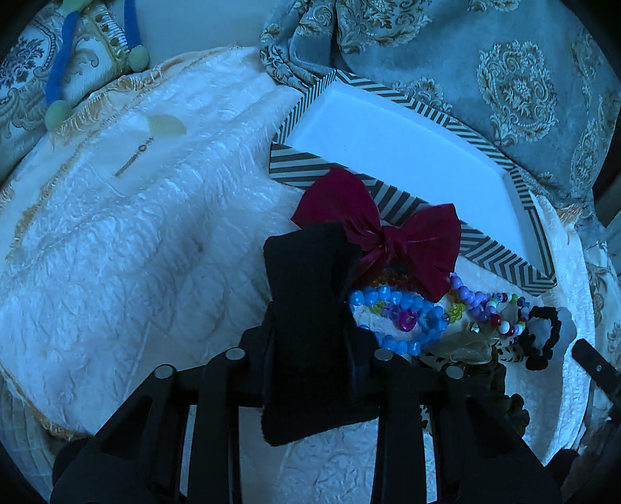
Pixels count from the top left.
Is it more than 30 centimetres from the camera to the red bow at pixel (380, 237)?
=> No
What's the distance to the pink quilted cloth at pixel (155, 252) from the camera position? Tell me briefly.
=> The depth is 11.4 centimetres.
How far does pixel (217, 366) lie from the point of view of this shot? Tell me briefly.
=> Pixel (217, 366) sits about 7.0 centimetres away.
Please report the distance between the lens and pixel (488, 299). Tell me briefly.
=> Looks like 15.6 centimetres.
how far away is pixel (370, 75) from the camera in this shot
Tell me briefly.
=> 30.9 centimetres.
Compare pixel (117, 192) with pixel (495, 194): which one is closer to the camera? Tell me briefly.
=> Pixel (117, 192), I think.
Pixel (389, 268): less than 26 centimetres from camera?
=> Yes
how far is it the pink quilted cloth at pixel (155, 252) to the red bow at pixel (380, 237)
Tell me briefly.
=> Around 13.1 centimetres.
